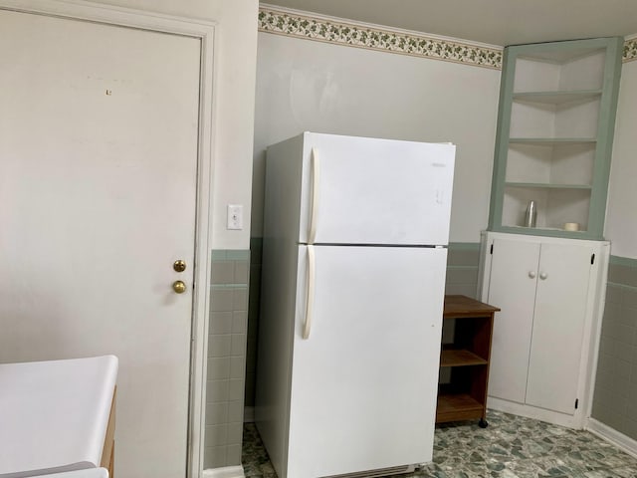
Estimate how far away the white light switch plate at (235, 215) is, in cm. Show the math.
Edge pixels: (235, 204), (235, 230)
Actual size ≈ 11.6 cm
Size in the image = 230 - 204 = 26 px
Focal length ≈ 460 px
Depth = focal length · actual size / size in the image = 460 · 11.6 / 26 = 205.2 cm
